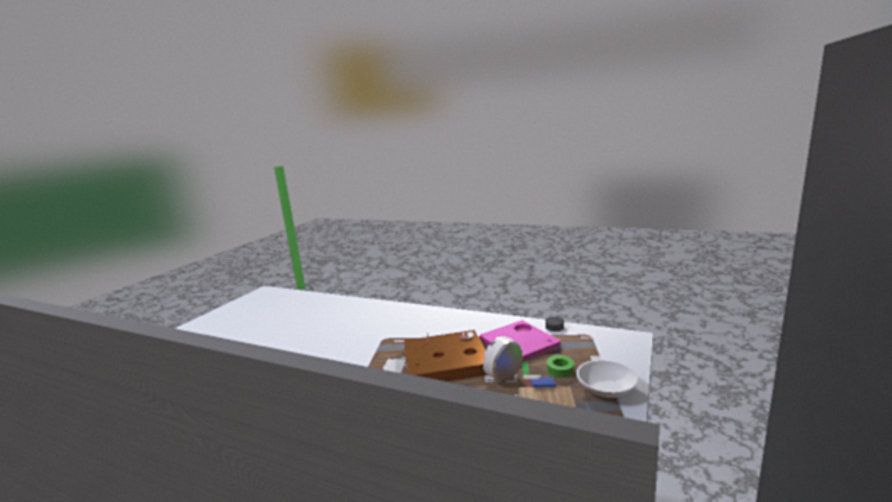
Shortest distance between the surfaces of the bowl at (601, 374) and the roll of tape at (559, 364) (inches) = 0.8 in
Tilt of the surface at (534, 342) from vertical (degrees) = 89°
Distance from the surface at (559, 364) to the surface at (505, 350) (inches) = 5.7 in
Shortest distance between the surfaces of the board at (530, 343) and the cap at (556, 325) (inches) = 1.2 in
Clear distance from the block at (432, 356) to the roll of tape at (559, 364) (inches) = 4.4 in
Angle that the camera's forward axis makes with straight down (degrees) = 73°
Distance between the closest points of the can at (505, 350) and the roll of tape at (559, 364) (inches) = 2.0 in
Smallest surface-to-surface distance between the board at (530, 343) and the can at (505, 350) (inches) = 0.5 in
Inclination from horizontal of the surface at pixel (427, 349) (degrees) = 1°
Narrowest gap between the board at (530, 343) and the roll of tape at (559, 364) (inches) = 1.7 in
